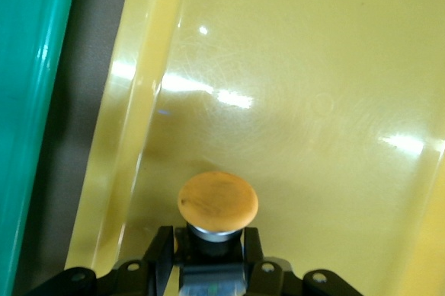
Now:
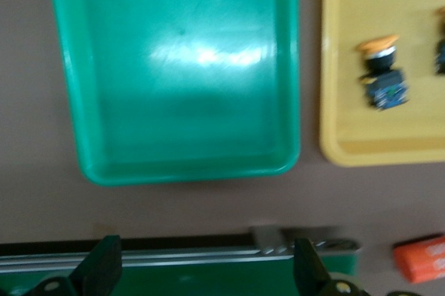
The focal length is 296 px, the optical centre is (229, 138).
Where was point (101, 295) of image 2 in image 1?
on the gripper
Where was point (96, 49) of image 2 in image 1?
out of view
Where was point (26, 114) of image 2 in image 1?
out of view
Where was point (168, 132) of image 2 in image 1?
out of view
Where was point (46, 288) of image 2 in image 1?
on the gripper
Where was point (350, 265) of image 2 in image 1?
out of view
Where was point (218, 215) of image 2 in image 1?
out of view
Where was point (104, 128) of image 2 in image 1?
out of view
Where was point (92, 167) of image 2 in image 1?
out of view
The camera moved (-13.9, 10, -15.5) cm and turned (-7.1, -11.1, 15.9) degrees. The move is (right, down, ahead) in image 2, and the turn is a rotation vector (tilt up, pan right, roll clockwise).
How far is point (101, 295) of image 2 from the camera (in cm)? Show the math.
Match in image 1: it moves with the camera, so can't triangulate
Depth by eye ≈ 12.7 cm
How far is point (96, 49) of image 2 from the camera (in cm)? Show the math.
Match in image 1: out of view, so can't triangulate
Depth by eye ≈ 32.9 cm
